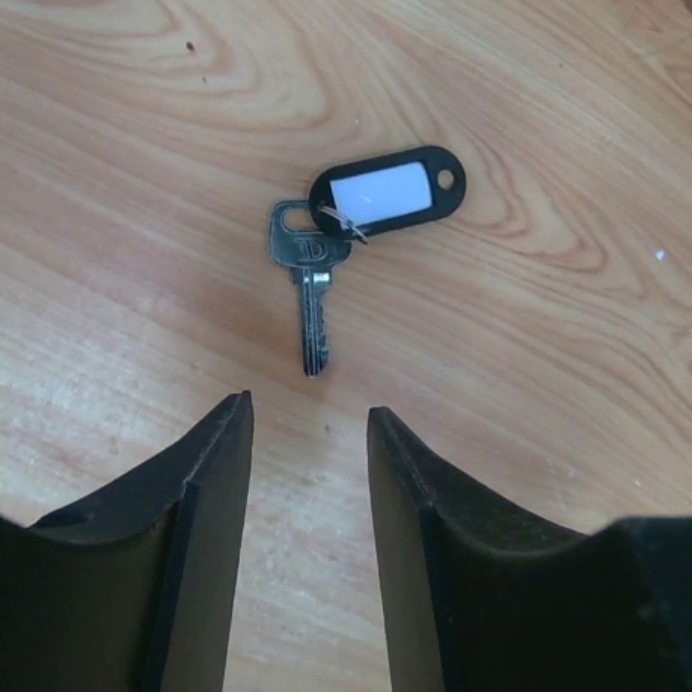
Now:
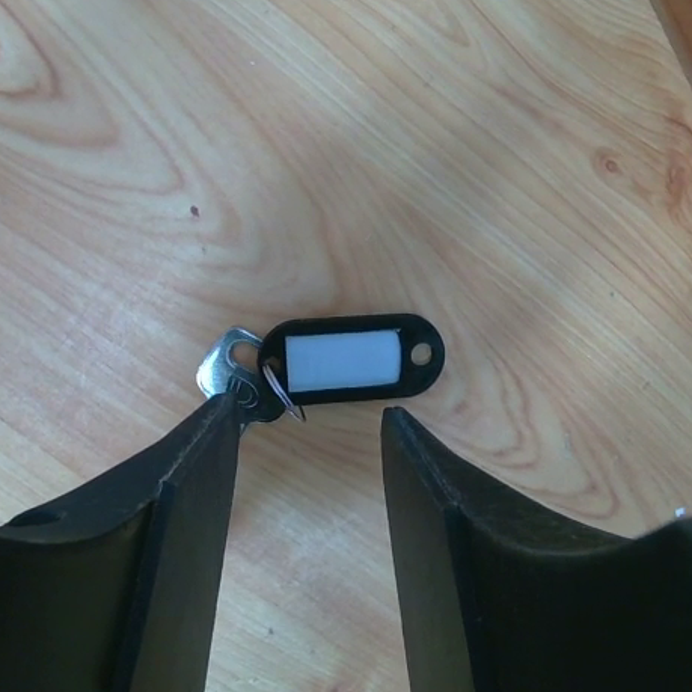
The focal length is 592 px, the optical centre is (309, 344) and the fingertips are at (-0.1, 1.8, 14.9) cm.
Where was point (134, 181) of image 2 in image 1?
[133, 28]
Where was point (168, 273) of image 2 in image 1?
[177, 106]
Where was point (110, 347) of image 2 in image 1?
[138, 182]
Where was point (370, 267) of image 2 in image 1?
[350, 73]
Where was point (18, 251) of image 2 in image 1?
[39, 107]
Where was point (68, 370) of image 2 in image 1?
[104, 210]
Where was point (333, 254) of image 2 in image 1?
[317, 66]
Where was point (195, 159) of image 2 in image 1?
[182, 0]
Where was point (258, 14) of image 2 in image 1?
out of view
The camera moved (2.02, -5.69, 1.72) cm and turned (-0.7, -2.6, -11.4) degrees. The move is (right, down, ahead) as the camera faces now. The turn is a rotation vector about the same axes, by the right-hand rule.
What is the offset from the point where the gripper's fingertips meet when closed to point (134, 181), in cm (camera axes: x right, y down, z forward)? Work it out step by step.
In image 1: (133, 28)
Lens distortion: small
Corrected for the turn = (133, 28) rotated by (0.7, 2.6, 11.4) degrees = (227, -4)
Parallax in y = -4 - 181 = -185 px
Pixels from centre = -4 - 344 = -348 px
Depth = (focal length · move down - pixels from centre · move ahead) / parallax = (592 · (-5.69) - (-348) · 1.72) / (-185) = (-3368.48 - (-598.56)) / (-185) = -2769.92 / (-185) = 15.0 cm
Right of the camera = (x - centre x) · depth / focal length = (134 - 309) · 15.0 / 592 = -4.4 cm
Down from the camera = (y - centre y) · depth / focal length = (181 - 344) · 15.0 / 592 = -4.1 cm
Offset = (right, down, depth) - fingertips = (-4.4, -4.1, 15.0) - (-0.1, 1.8, 14.9) = (-4.3, -5.9, 0.1) cm
Between the fingers? no
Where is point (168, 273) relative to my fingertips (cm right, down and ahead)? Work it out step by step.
In image 1: (177, 106)
Lens distortion: small
Corrected for the turn = (177, 106) rotated by (0.7, 2.6, 11.4) degrees = (254, 81)
Parallax in y = 81 - 273 = -192 px
Pixels from centre = 81 - 344 = -263 px
Depth = (focal length · move down - pixels from centre · move ahead) / parallax = (592 · (-5.69) - (-263) · 1.72) / (-192) = (-3368.48 - (-452.36)) / (-192) = -2916.12 / (-192) = 15.2 cm
Right of the camera = (x - centre x) · depth / focal length = (168 - 309) · 15.2 / 592 = -3.6 cm
Down from the camera = (y - centre y) · depth / focal length = (273 - 344) · 15.2 / 592 = -1.8 cm
Offset = (right, down, depth) - fingertips = (-3.6, -1.8, 15.2) - (-0.1, 1.8, 14.9) = (-3.5, -3.6, 0.3) cm
Between the fingers? no
